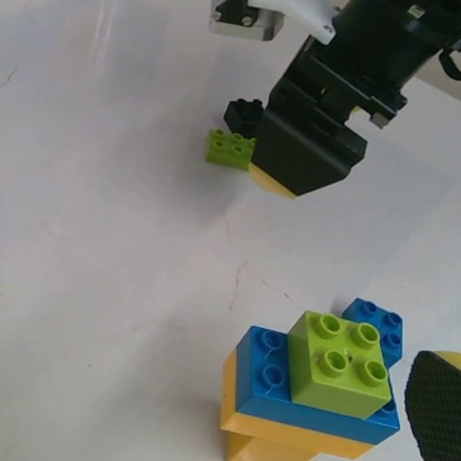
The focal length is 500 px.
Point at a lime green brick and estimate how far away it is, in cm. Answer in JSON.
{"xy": [338, 370], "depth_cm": 17.9}
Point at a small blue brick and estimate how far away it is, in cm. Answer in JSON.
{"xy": [361, 312], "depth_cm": 31.0}
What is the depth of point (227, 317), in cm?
30.7
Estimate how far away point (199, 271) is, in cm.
32.7
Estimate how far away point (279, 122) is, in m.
0.276
